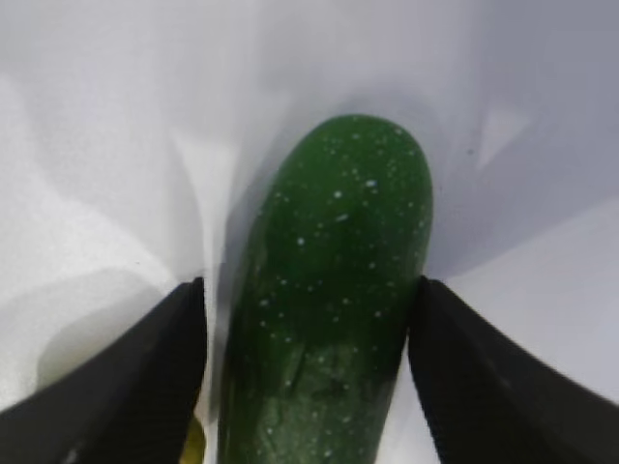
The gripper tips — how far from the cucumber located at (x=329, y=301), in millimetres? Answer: 27 millimetres from the fingertips.
